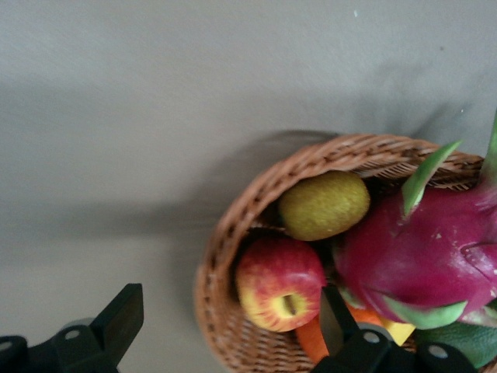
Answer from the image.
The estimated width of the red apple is 67 millimeters.
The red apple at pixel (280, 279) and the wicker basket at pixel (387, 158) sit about 111 millimeters from each other.
